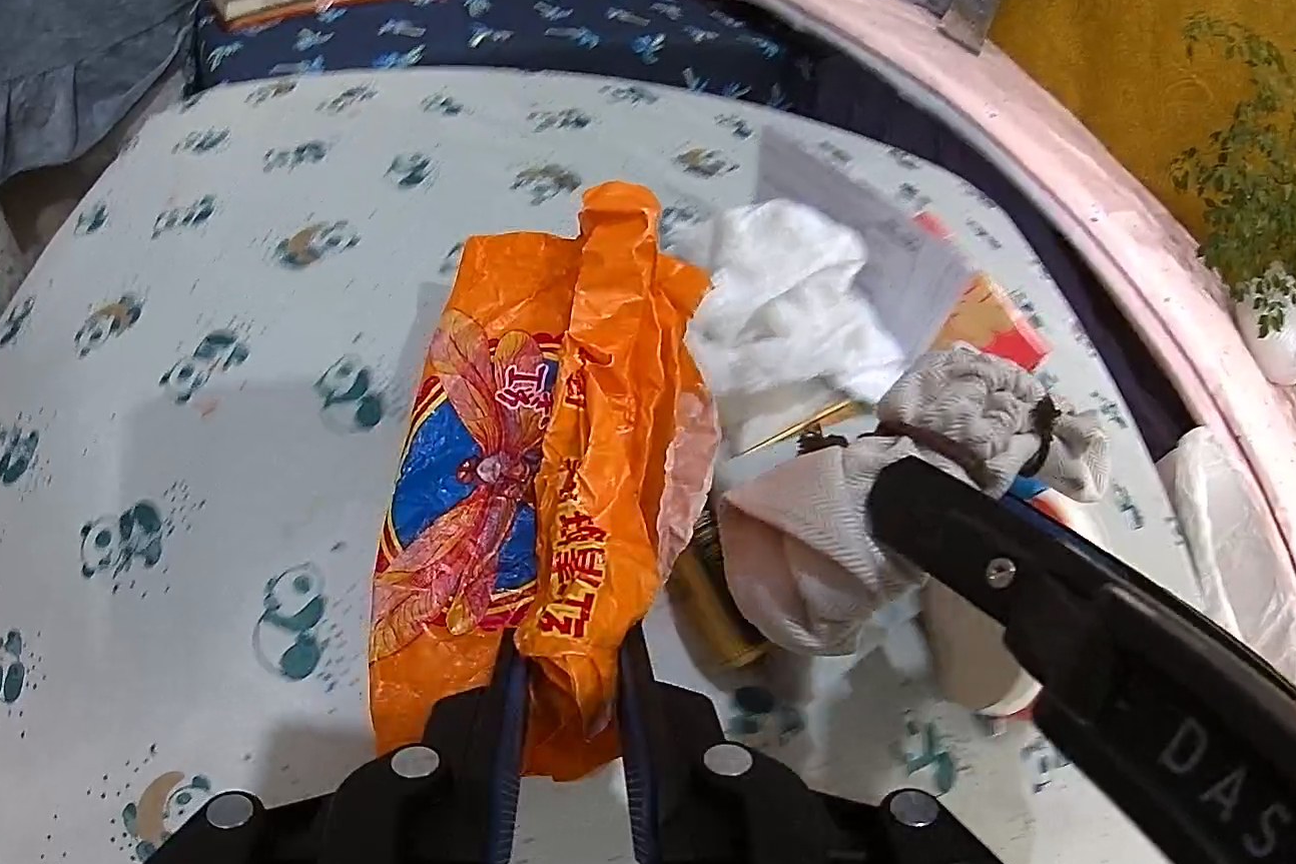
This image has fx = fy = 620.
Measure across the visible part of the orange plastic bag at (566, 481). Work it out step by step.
Physical span ≈ 7.2 cm
Endpoints: (405, 442), (695, 513)
Apparent span = √((695 − 405)² + (513 − 442)²) = 299 px
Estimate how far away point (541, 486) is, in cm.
12.6
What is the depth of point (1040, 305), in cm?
32.0
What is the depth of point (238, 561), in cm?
16.6
